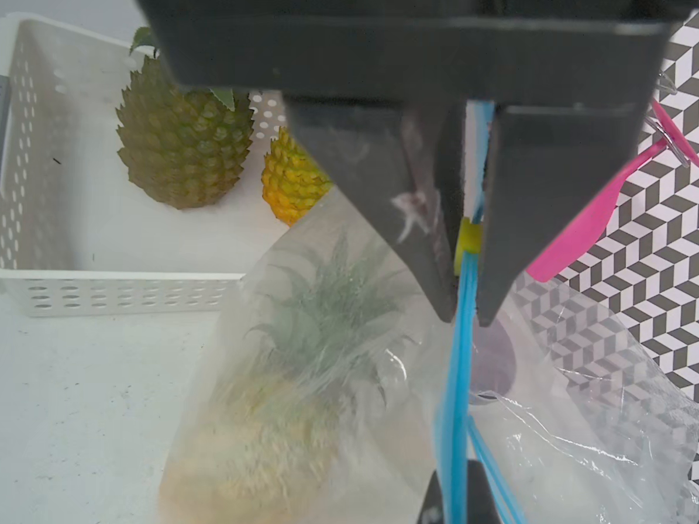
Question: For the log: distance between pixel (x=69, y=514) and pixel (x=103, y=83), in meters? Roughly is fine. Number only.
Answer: 0.33

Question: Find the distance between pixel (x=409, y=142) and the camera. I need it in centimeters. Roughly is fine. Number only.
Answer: 6

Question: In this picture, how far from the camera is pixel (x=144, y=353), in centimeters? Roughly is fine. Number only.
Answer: 36

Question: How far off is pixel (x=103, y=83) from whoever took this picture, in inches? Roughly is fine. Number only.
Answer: 16

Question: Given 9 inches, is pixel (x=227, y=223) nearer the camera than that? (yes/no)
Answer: no

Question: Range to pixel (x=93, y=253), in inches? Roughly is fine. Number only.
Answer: 15

